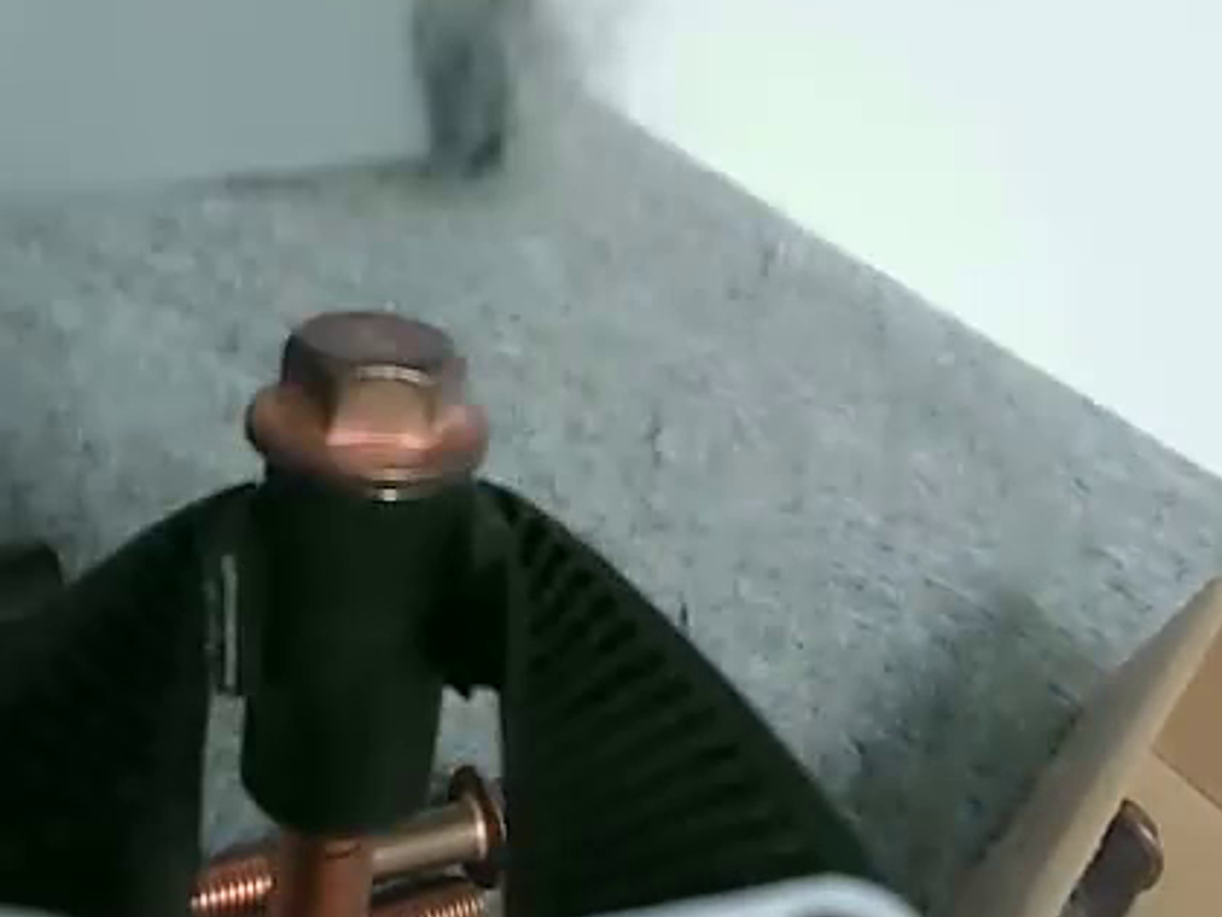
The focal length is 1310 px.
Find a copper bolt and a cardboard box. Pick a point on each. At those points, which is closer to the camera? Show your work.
Copper bolt: at (368, 403), depth ≈ 10.6 cm
Cardboard box: at (1205, 732), depth ≈ 30.2 cm
Comparison: 10.6 < 30.2
Answer: copper bolt
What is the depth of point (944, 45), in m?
0.433
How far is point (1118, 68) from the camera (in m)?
0.408
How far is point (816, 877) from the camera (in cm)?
7.8
